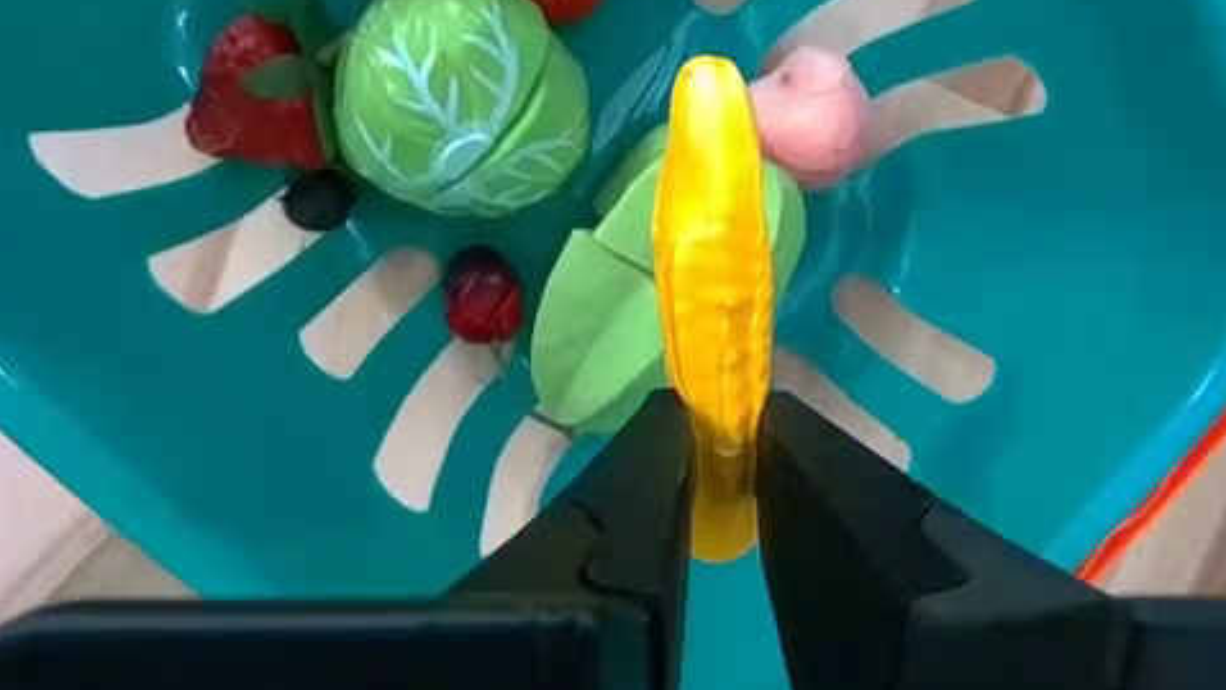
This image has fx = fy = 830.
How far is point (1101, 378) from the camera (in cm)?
15.6
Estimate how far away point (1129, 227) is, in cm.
15.6
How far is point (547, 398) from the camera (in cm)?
18.4
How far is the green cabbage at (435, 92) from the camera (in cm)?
15.5
